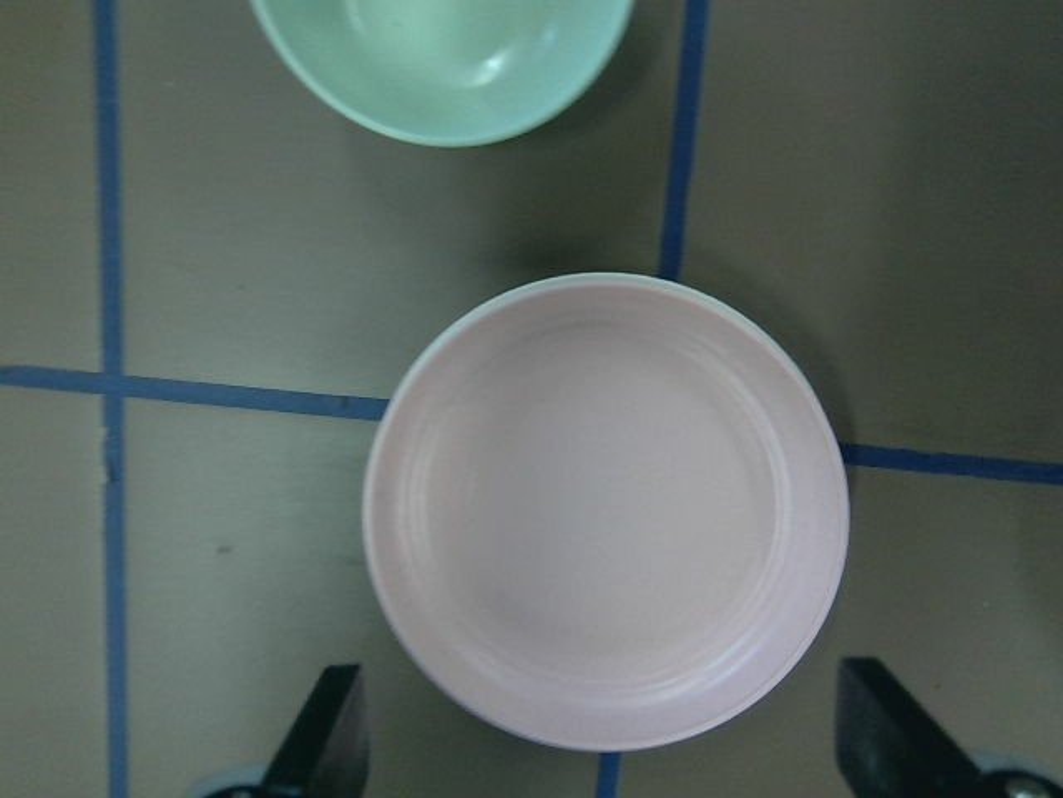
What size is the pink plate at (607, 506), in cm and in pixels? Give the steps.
Real size: about 20.6 cm
Edges: (362, 522), (847, 502)
Size in pixels = sqrt((847 - 362)^2 + (522 - 502)^2) = 485 px
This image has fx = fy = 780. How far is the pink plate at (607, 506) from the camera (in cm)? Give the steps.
Depth = focal length * real size / size in pixels = 780 * 20.6 / 485 = 33.1 cm
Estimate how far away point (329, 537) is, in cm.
36.4
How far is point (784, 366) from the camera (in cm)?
31.4
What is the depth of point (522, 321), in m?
0.321
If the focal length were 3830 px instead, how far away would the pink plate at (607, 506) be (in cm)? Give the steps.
Depth = focal length * real size / size in pixels = 3830 * 20.6 / 485 = 162.7 cm
